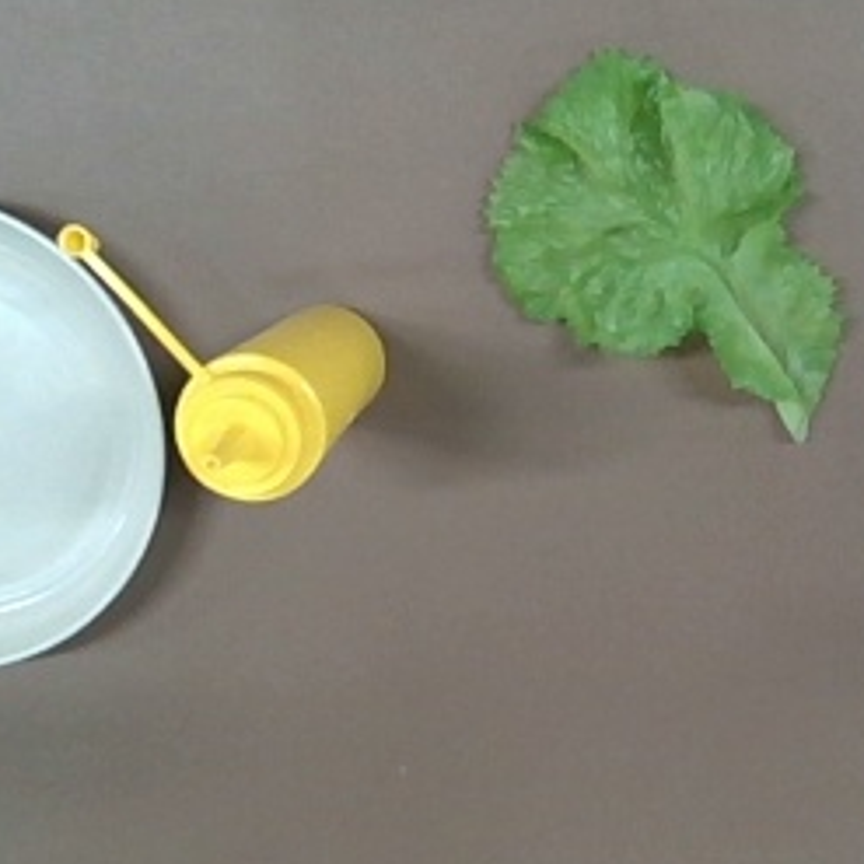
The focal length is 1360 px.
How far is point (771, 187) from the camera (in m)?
0.52
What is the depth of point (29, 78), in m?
0.54
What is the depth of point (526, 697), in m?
0.58
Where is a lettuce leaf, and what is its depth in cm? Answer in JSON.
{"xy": [645, 187], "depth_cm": 53.3}
